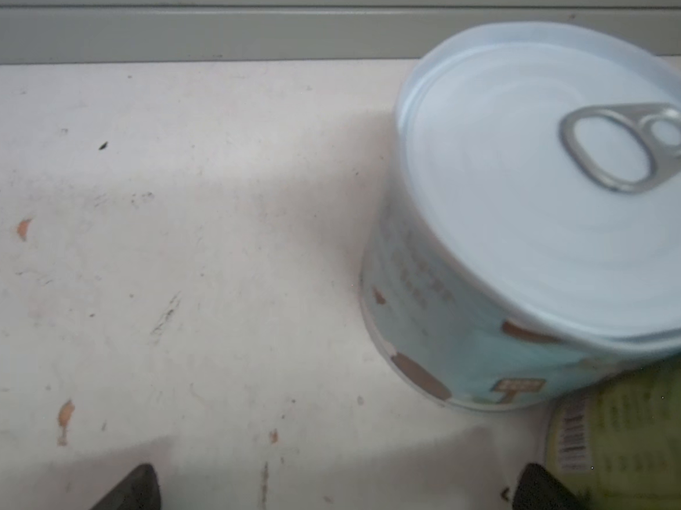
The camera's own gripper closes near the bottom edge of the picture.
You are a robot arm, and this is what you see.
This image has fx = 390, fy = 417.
Query: How far must the arm move sideways so the gripper is aligned with the can at 580,242 (inches)?
Result: right 1.8 inches
Query: Would the jaws have to travel up or down in the wrist-cam image to be aimed directly at the can at 580,242?
Result: up
